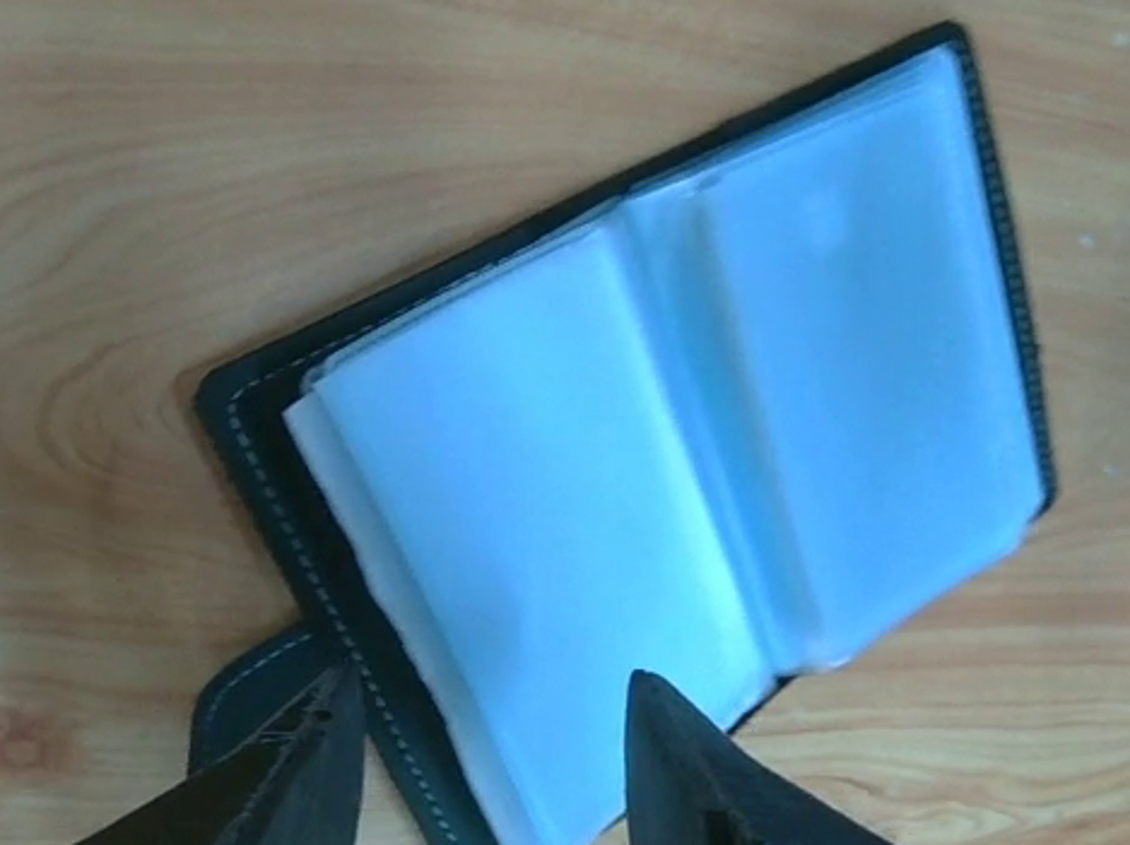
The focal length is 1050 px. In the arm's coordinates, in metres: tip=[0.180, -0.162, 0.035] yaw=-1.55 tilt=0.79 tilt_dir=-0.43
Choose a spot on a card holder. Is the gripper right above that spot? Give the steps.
Card holder: pixel (251, 388)
Going straight down, the gripper lands at: (455, 665)
Error right in the image ~ -0.028 m
Error up in the image ~ 0.042 m
Image right, in the arm's axes = (cos(yaw), sin(yaw)) = (cos(-1.55), sin(-1.55)) = (0.021, -1.000)
Image up, in the arm's axes = (-sin(yaw), cos(yaw)) = (1.000, 0.021)
Move = error right * image right + error up * image up = -0.028 * (0.021, -1.000) + 0.042 * (1.000, 0.021) = (0.041, 0.029) m
Target = tip + move = (0.180, -0.162) + (0.041, 0.029) = (0.221, -0.133) m
Length of the move = sqrt(0.041**2 + 0.029**2) = 0.050 m
Lined up (within 0.02 m)? 0.050 >= 0.02, so no
